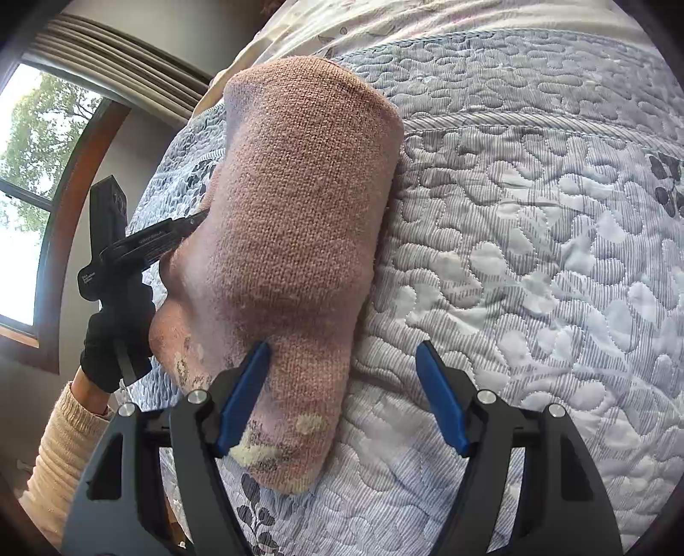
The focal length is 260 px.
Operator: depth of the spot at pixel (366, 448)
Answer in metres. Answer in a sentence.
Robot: The spot at pixel (366, 448) sits about 0.135 m away.
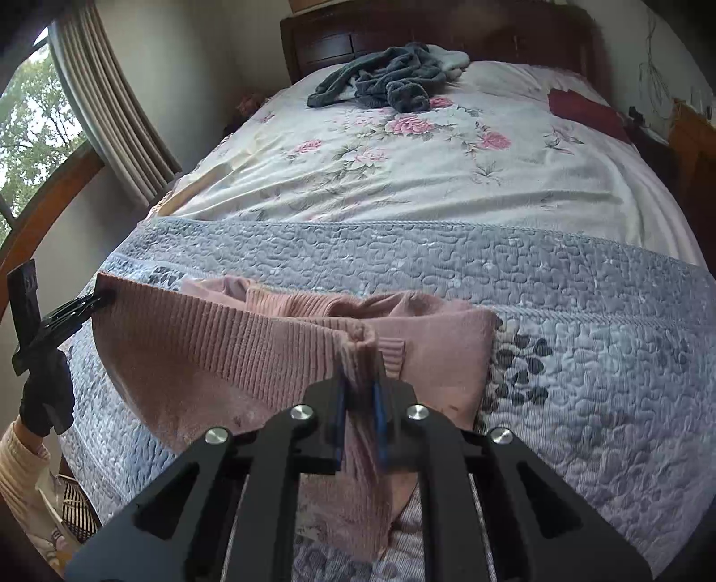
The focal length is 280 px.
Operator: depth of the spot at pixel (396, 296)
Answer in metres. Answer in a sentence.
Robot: The spot at pixel (396, 296) sits about 0.357 m away.
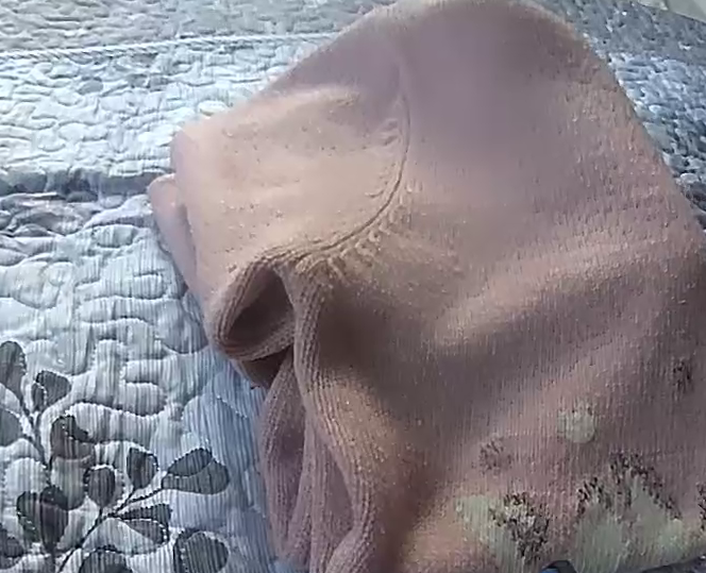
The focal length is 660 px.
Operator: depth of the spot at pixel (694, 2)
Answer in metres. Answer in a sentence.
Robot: The spot at pixel (694, 2) sits about 0.777 m away.
